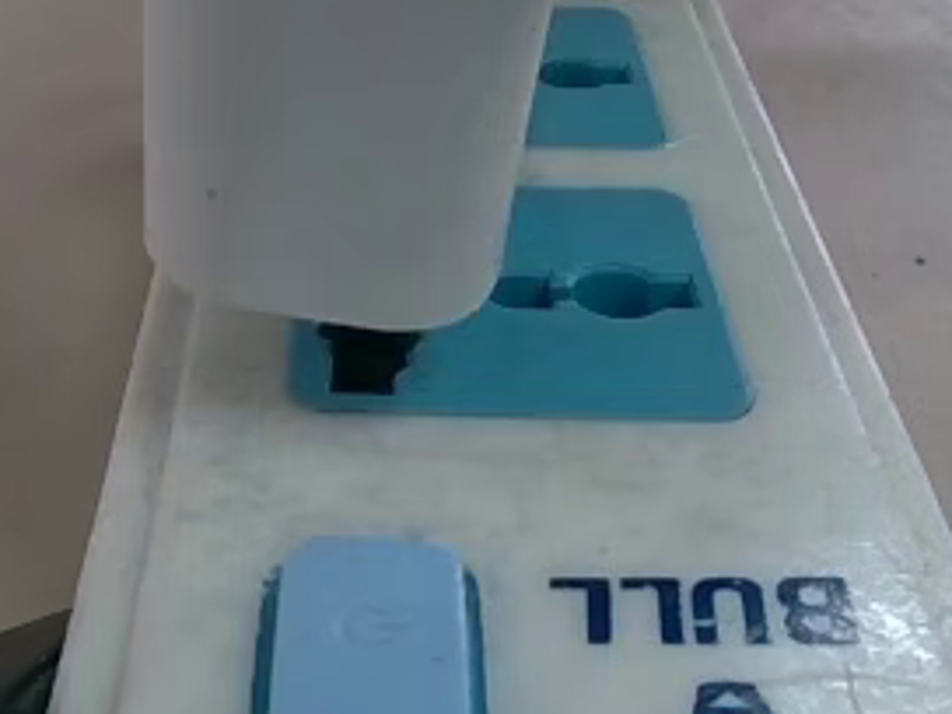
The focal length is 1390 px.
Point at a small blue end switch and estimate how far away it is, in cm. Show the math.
Position in the image: (372, 659)
Endpoints: (264, 679), (474, 679)
Span in the image = 474 − 264 = 210 px
Actual span ≈ 1.1 cm
Depth = focal length × actual span ÷ span in the image = 1390 × 1.1 ÷ 210 = 7.3 cm
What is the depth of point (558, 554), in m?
0.088
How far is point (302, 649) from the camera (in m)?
0.077
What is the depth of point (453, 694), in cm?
7.5
